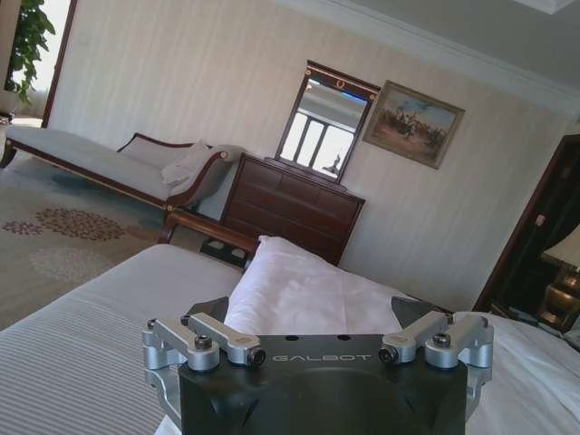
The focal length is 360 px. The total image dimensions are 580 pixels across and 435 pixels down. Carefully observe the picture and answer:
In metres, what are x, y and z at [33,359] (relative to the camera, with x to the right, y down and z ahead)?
(-0.559, 0.294, 0.765)

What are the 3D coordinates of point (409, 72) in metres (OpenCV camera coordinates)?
(1.107, -1.429, 3.366)

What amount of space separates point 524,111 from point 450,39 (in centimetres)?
98.4

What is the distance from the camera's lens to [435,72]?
10.989 ft

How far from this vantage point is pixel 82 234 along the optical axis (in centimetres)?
244.6

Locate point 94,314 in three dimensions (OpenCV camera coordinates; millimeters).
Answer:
(-542, 253, 975)

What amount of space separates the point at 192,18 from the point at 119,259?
8.125 ft

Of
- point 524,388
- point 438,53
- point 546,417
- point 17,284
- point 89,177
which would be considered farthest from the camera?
point 438,53

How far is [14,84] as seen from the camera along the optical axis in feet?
14.835

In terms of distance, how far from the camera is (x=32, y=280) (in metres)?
1.753

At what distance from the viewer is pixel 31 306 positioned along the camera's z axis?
1.578 metres

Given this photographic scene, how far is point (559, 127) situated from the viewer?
335.8 cm

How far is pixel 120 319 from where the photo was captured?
100.2cm

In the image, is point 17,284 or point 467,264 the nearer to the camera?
point 17,284

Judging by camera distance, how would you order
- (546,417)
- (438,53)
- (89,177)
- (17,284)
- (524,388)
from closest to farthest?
(546,417) < (524,388) < (17,284) < (89,177) < (438,53)

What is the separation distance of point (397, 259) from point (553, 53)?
2.164 meters

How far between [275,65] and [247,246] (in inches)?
92.91

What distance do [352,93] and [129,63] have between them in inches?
87.38

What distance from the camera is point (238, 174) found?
3.164 metres

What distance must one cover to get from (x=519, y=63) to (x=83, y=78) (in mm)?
4152

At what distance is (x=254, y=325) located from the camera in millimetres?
919

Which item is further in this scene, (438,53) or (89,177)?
(438,53)

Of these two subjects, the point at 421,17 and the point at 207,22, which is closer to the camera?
the point at 421,17
